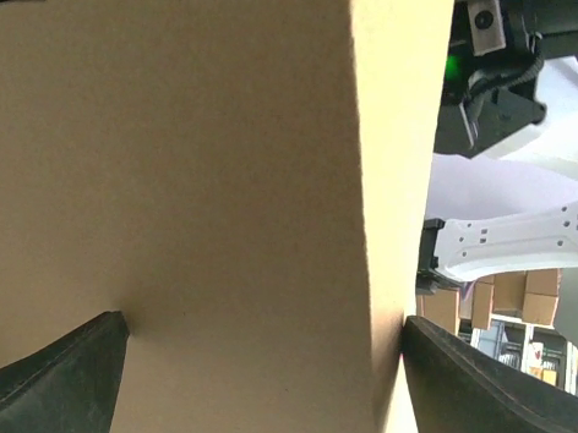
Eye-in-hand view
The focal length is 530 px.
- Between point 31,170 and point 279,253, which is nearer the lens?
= point 279,253
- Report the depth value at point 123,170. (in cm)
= 11.8
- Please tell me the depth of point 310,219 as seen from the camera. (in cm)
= 10.1
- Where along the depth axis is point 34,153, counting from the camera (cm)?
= 13.2
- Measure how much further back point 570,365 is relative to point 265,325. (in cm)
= 394.0
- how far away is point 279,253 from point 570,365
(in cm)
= 465.7
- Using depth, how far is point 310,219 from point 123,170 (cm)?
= 4.6
